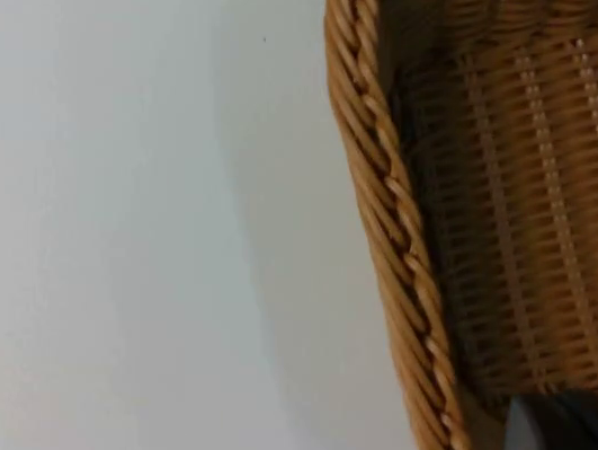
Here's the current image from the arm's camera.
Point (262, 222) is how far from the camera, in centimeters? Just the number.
26.2
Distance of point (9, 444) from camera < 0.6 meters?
Yes.
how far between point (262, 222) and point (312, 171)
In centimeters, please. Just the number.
2.8
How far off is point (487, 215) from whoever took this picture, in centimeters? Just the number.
25.9
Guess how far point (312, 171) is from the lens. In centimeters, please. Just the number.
26.6
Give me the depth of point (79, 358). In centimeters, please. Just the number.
24.7
